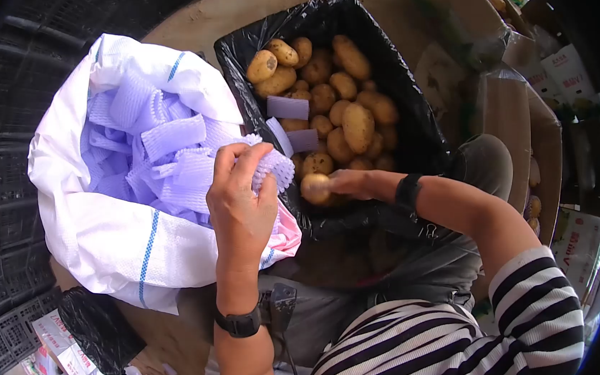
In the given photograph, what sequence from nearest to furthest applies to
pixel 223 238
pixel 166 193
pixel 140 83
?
pixel 223 238
pixel 140 83
pixel 166 193

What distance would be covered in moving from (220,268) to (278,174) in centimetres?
12.5

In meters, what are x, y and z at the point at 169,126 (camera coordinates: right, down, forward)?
(-0.187, -0.093, 0.272)

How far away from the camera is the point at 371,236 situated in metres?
0.636

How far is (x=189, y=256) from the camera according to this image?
24.8 cm

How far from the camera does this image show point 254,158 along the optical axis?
20.3cm

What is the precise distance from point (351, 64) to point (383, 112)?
0.485 feet

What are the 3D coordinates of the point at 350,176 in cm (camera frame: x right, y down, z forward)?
(8.6, -1.8, 36.8)

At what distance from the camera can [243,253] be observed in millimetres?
195

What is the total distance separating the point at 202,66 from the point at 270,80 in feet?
0.666

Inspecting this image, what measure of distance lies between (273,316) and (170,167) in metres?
0.253

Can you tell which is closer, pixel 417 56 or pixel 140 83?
pixel 140 83

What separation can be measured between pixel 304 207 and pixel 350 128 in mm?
189

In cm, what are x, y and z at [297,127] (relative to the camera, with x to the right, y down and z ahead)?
(-0.5, -14.6, 52.0)

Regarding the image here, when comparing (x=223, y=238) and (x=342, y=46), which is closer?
(x=223, y=238)

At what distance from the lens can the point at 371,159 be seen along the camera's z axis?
496mm

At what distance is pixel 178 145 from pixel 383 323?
40.2cm

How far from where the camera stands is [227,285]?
0.202 meters

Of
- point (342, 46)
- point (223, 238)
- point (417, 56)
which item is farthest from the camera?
point (417, 56)

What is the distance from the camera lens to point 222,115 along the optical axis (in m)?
0.349

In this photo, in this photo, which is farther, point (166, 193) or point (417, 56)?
point (417, 56)

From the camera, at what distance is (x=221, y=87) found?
333 millimetres

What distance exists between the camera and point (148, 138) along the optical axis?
257 mm
